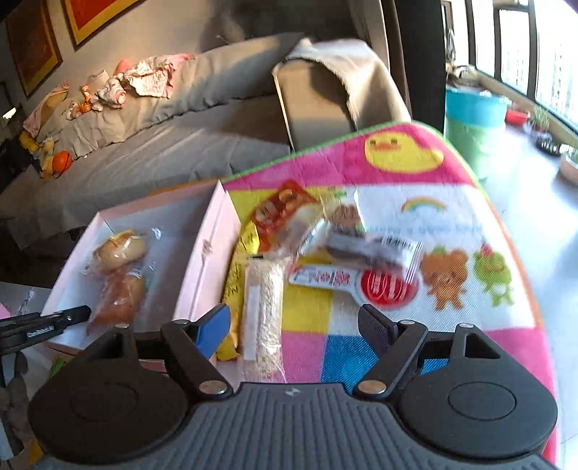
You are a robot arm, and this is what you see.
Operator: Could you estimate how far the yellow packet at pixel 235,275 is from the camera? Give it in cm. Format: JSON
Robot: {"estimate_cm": 24.4}
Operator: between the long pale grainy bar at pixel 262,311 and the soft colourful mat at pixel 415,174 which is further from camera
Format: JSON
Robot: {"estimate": "soft colourful mat"}
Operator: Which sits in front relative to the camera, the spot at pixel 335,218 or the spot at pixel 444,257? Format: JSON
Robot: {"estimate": "spot at pixel 444,257"}
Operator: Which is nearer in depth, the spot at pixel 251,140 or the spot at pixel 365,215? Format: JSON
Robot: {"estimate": "spot at pixel 365,215"}
